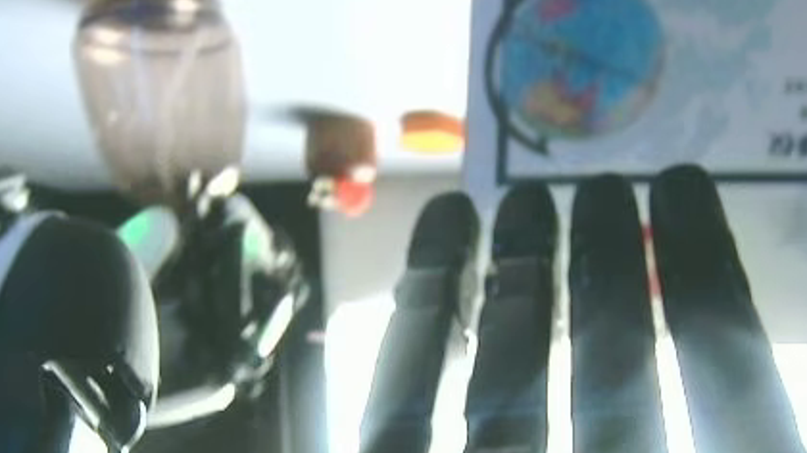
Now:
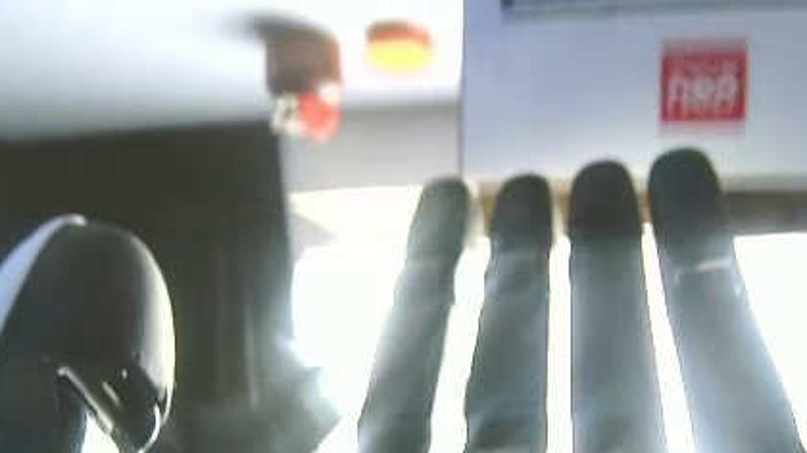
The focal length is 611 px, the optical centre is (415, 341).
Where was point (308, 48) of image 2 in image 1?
[345, 134]
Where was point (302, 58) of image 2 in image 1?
[340, 143]
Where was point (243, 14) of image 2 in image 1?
[286, 104]
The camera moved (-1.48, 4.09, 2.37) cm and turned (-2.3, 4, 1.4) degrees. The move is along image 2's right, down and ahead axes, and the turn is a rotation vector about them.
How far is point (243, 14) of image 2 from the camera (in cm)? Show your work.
Match in image 1: (286, 104)
Lens distortion: too large to triangulate
Depth by eye ≈ 46.2 cm
